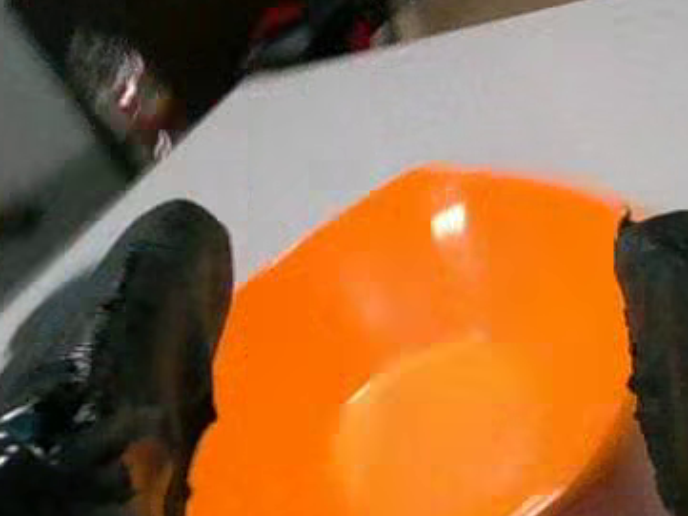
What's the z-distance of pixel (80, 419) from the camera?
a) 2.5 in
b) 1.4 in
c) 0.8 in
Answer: a
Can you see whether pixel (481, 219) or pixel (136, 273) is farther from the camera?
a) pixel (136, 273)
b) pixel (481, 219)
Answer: b
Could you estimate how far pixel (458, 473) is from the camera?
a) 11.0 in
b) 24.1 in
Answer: a
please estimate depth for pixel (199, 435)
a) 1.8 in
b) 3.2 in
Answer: b
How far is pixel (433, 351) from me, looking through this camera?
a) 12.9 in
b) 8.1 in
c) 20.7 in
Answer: a
